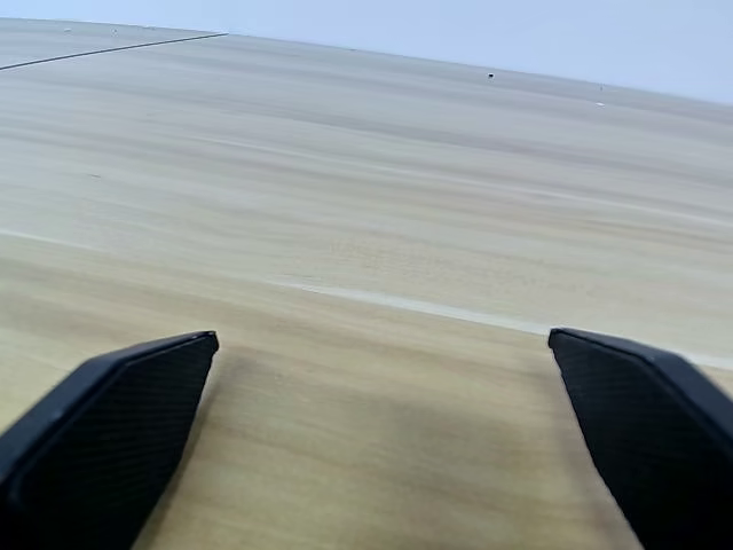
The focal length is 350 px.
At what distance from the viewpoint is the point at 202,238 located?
0.477 feet

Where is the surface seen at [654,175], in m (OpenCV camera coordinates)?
(0.195, -0.084, 0.239)

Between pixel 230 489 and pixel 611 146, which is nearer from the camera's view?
pixel 230 489

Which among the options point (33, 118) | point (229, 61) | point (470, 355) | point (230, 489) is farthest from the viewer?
point (229, 61)

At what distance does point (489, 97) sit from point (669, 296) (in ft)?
0.986

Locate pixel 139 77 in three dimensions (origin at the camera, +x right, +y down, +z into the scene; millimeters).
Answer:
(-208, -197, 309)

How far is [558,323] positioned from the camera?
0.413ft

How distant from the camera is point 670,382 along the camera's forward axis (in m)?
0.060

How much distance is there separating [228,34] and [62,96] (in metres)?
0.339

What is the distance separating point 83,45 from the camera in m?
0.392

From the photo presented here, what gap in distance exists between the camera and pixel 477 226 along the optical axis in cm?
17.1

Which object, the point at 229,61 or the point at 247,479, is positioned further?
the point at 229,61

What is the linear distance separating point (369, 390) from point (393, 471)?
0.023 meters

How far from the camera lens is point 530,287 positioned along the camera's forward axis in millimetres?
140

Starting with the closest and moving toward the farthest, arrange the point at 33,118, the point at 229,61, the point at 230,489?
the point at 230,489
the point at 33,118
the point at 229,61

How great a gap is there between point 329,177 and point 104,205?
0.108 meters

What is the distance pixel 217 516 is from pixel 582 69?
1.968 feet

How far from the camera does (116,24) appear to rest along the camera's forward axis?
0.508 m

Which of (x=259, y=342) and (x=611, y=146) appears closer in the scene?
(x=259, y=342)

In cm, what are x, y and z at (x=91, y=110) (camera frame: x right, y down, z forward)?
(-19.4, -12.9, 23.8)

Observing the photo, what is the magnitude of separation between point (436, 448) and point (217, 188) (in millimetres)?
159

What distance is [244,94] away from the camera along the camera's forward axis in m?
0.295

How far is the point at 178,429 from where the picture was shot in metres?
0.076
